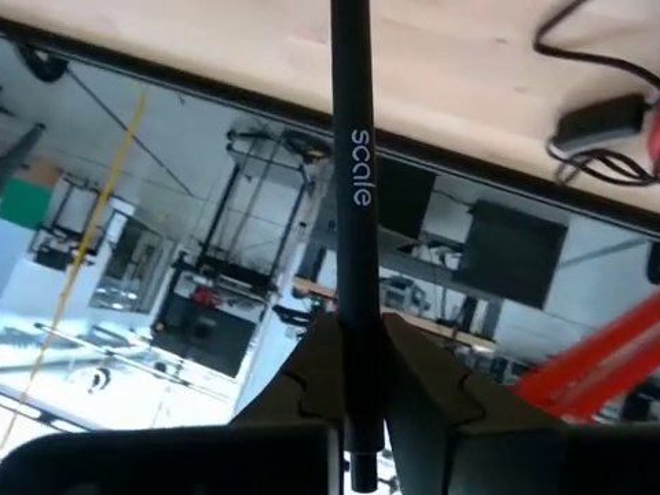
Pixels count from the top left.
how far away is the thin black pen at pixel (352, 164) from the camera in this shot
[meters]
about 0.10 m
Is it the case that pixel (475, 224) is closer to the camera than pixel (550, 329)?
yes
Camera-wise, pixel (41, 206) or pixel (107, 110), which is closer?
pixel (107, 110)
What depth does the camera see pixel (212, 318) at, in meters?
about 2.79 m
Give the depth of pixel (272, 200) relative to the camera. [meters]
about 3.18 m
